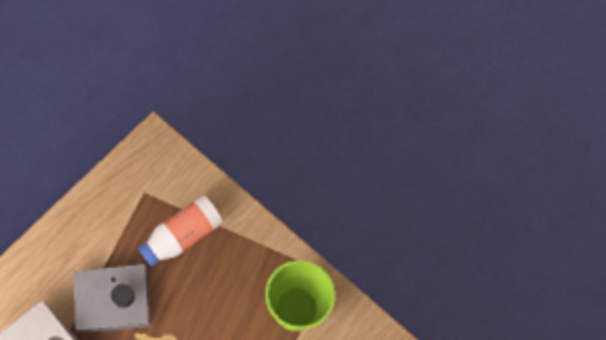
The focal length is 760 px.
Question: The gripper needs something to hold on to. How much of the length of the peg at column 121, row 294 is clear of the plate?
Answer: approximately 19 millimetres

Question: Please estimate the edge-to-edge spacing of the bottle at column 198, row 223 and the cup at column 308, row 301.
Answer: approximately 113 millimetres

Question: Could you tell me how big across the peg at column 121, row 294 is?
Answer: approximately 28 millimetres

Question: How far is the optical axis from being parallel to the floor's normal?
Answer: approximately 21°

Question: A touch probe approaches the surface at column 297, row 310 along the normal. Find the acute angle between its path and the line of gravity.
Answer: approximately 0°

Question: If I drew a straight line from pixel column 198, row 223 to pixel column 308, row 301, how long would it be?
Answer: approximately 173 millimetres

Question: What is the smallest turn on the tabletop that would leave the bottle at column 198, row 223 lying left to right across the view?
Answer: approximately 38°

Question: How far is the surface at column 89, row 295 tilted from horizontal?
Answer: approximately 0°

